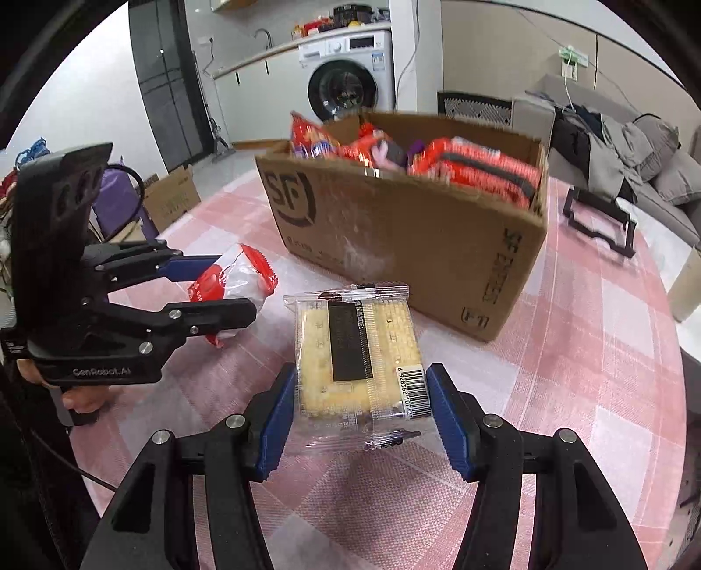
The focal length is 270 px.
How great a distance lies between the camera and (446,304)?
16.5 cm

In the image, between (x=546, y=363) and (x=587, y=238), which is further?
(x=587, y=238)

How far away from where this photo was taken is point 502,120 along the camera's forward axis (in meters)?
1.393

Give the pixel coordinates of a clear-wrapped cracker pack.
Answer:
(355,351)

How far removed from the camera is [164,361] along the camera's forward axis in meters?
0.101

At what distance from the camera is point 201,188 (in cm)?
174.9

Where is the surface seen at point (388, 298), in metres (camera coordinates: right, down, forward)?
(0.013, -0.002, 0.133)

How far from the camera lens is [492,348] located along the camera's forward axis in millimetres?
170

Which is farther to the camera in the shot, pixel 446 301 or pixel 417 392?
pixel 446 301

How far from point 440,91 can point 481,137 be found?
6.162ft

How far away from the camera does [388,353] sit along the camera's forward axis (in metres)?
0.115

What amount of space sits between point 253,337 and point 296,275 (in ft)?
0.226

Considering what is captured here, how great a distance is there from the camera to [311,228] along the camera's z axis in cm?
19.6

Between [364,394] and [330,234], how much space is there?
12.3 centimetres

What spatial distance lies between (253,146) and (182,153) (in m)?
0.737

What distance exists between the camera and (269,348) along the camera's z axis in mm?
183

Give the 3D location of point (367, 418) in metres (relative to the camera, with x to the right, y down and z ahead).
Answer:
(0.002, 0.045, 0.098)

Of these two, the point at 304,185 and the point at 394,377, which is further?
the point at 304,185
